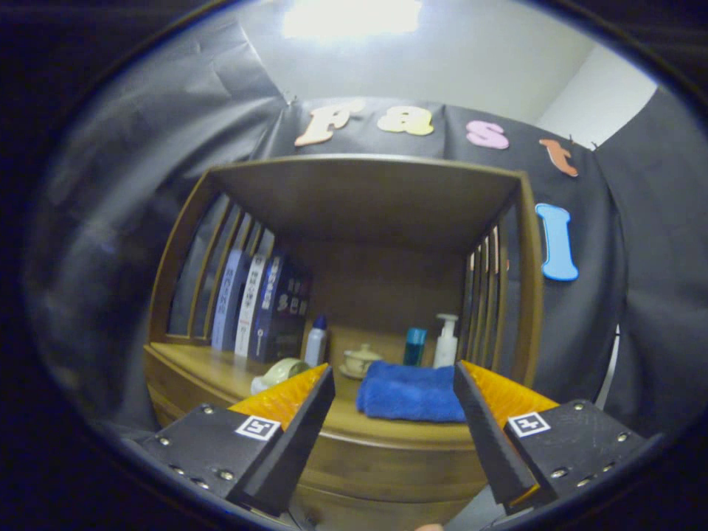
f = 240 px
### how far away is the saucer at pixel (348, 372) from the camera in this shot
It's 44.1 cm away.

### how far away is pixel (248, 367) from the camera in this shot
It's 37.8 cm away.

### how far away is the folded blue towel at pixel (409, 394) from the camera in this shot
It's 24.3 cm away.

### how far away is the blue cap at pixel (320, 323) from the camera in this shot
It's 50.8 cm away.

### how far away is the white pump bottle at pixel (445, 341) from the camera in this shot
It's 44.7 cm away.

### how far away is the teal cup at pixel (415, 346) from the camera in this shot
It's 45.4 cm away.

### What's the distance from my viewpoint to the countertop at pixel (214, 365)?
Maybe 33.0 cm.

